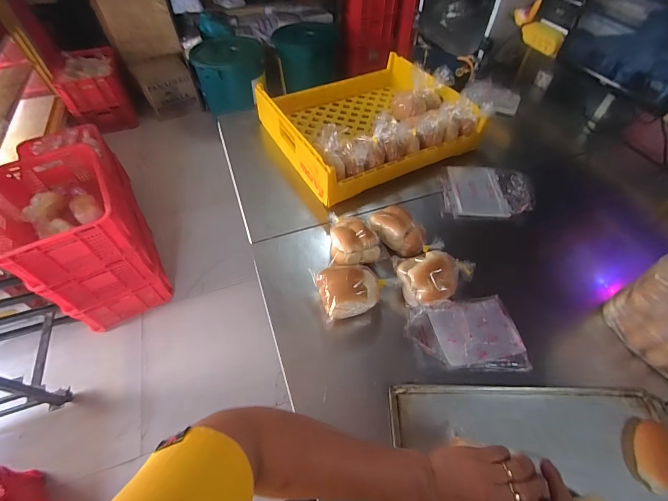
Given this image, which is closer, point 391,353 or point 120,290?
point 391,353

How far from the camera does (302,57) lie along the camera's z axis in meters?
2.189

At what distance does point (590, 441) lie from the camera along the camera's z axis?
519 mm

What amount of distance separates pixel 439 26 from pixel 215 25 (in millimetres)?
1523

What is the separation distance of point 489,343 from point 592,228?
91.8cm

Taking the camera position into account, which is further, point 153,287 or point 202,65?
point 202,65

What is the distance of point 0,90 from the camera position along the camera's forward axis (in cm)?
165.0

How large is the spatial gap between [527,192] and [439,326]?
1.624 feet

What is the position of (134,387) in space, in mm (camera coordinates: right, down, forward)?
(-810, 557, 1293)

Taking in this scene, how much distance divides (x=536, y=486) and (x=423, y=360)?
270 millimetres

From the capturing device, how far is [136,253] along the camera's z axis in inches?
48.37

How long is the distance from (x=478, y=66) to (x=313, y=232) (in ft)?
3.807

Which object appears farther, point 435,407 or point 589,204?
point 589,204

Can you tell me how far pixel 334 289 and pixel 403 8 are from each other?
101.29 inches

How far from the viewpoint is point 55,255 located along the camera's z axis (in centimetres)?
106.0

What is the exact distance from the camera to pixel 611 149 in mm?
1099

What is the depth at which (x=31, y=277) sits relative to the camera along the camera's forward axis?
1.054 meters

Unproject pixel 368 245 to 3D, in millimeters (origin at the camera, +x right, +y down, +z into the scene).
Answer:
(76, -10, 694)

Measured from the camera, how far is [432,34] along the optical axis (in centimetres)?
160.1

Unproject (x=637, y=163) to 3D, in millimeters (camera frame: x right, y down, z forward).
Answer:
(984, -283, 1033)

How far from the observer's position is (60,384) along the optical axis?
1.255 metres

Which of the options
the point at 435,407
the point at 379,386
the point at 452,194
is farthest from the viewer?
the point at 452,194

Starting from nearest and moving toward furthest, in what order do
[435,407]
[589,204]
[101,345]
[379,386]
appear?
[435,407] → [379,386] → [589,204] → [101,345]
